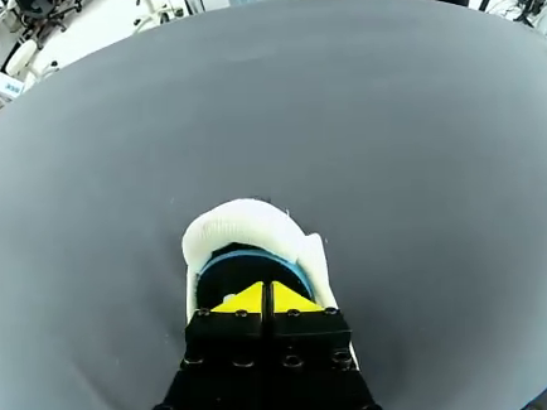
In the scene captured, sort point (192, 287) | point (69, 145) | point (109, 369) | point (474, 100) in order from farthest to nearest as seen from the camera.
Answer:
point (69, 145), point (474, 100), point (109, 369), point (192, 287)

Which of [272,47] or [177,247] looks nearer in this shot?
[177,247]

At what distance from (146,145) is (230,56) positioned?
14.5cm

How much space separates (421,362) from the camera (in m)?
0.172

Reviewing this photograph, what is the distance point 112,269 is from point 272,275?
0.185 meters

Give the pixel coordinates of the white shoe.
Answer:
(247, 227)

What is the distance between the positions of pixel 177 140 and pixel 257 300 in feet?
0.673

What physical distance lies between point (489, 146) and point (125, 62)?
19.15 inches

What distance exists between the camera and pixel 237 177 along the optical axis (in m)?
0.232

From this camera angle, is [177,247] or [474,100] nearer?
[177,247]

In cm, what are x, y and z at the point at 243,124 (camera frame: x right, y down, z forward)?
(-2.9, -7.8, 24.8)

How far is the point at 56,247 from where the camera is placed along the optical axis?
224mm

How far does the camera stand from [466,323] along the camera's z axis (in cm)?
17.7

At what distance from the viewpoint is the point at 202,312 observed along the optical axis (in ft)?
0.287

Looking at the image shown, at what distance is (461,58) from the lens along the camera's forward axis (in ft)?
0.867

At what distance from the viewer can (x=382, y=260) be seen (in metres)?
0.202

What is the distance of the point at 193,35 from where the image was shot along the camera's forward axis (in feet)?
0.982

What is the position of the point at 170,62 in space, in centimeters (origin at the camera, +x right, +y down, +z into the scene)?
(-13.2, -17.9, 28.6)
